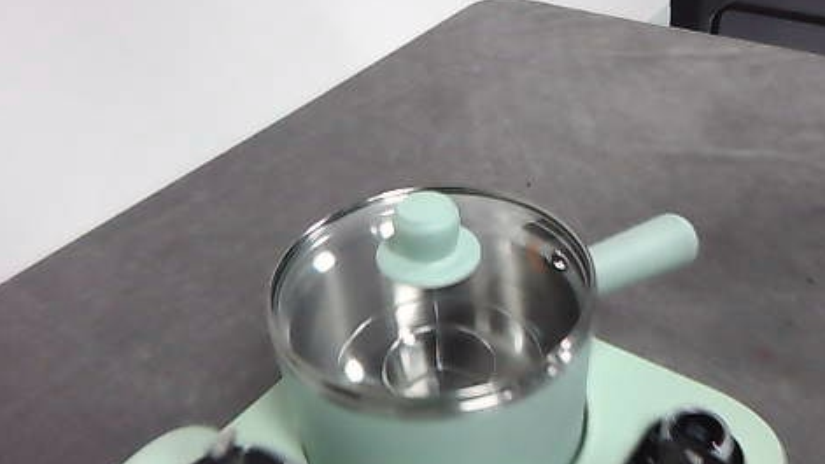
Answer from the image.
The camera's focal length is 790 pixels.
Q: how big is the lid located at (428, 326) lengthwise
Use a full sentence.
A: A ruler laid along the lid located at (428, 326) would read about 15.2cm.
